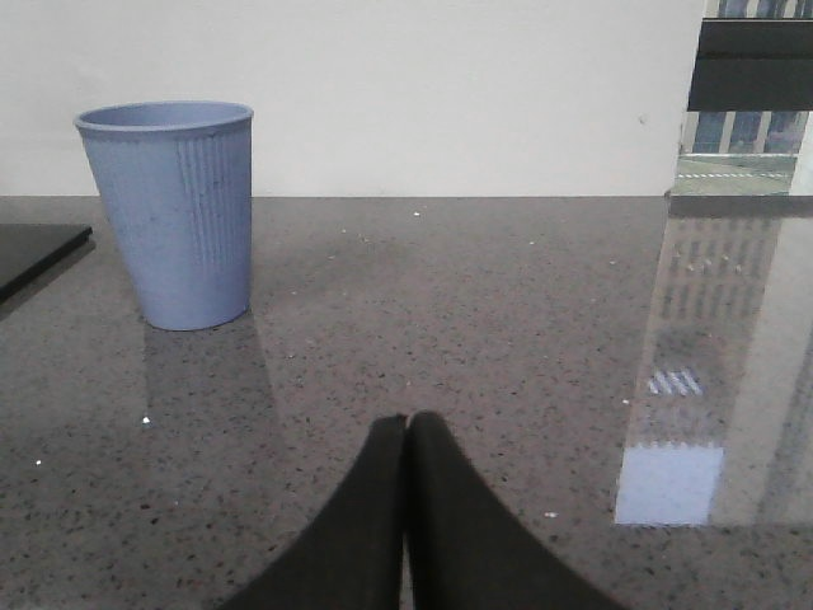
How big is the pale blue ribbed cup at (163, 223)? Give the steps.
True span ≈ 12.3 cm
Endpoints: (163, 102), (163, 328)
Span in pixels = 328 − 102 = 226 px
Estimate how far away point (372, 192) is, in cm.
56.2
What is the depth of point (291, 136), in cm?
53.6
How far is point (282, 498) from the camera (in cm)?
22.1
